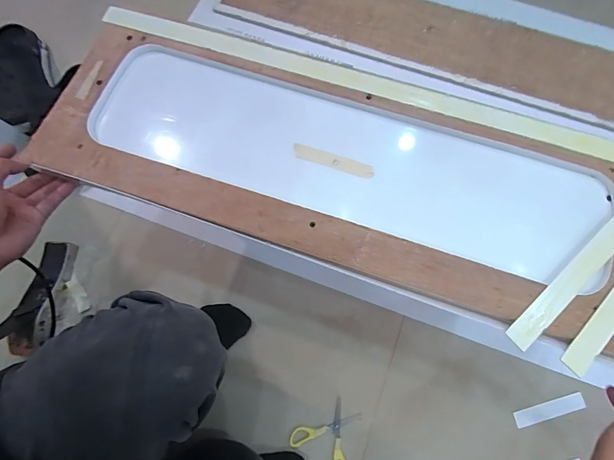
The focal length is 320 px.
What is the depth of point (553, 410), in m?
0.565
